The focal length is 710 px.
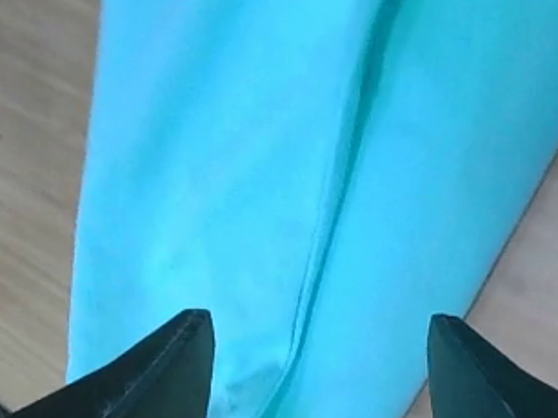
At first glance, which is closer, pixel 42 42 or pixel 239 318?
pixel 239 318

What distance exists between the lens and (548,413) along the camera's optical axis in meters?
0.086

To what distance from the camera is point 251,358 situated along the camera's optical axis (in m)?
0.302

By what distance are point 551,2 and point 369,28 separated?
0.057 metres

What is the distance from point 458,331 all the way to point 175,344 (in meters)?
0.049

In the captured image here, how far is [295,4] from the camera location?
24.3cm

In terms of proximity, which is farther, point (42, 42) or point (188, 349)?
point (42, 42)

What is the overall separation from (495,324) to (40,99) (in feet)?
0.804

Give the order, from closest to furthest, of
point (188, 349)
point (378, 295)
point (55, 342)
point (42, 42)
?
point (188, 349)
point (378, 295)
point (42, 42)
point (55, 342)

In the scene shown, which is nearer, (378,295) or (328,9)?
(328,9)

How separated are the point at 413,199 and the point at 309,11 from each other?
0.073 metres

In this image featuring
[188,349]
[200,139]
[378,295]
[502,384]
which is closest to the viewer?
[502,384]

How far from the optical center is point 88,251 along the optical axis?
1.110 feet

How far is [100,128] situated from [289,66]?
0.329 ft

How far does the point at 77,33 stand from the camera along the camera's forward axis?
332 mm

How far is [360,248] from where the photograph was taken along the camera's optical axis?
262 mm

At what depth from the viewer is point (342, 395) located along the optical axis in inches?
10.99

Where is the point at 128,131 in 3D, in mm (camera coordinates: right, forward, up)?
(-63, 305, 32)

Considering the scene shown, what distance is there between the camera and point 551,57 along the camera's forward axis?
202mm

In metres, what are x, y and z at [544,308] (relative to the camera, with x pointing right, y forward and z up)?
(0.089, 0.233, -0.033)

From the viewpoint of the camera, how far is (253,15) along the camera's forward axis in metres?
0.254

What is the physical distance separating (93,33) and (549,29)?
205 millimetres

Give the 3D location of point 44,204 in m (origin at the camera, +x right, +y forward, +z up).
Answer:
(-0.123, 0.386, 0.002)
